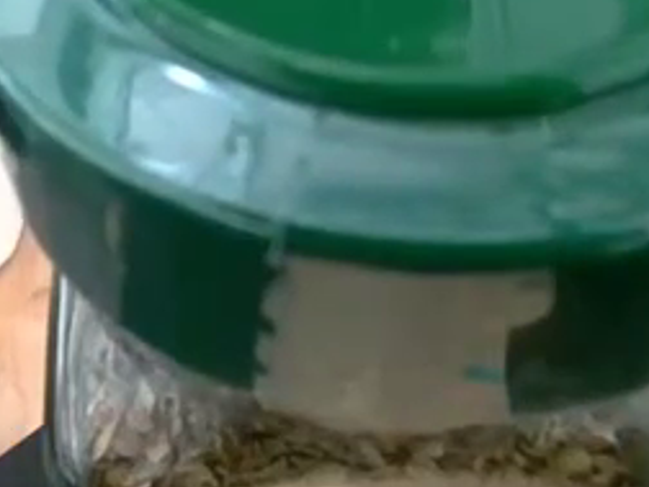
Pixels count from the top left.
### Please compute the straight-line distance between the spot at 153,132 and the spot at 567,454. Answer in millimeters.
about 37 millimeters

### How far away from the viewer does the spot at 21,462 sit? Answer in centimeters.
about 7.6 centimeters

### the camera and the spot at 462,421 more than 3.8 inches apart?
no

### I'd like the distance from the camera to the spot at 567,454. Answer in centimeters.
about 5.9 centimeters

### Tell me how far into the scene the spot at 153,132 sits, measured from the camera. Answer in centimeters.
about 4.1 centimeters

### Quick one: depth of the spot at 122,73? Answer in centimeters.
about 4.3 centimeters

